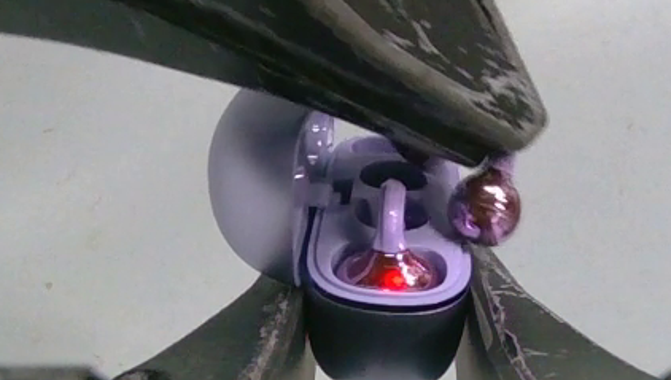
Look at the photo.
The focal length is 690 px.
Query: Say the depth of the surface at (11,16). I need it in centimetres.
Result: 8.7 centimetres, roughly.
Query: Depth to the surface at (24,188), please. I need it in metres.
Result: About 0.463 metres from the camera.
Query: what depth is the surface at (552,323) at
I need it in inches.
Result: Close to 3.7 inches.
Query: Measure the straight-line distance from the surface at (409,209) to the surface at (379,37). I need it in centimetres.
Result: My estimate is 3.7 centimetres.
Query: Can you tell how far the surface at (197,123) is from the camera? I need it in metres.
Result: 0.442 metres from the camera.
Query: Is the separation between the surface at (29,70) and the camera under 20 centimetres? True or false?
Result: False.
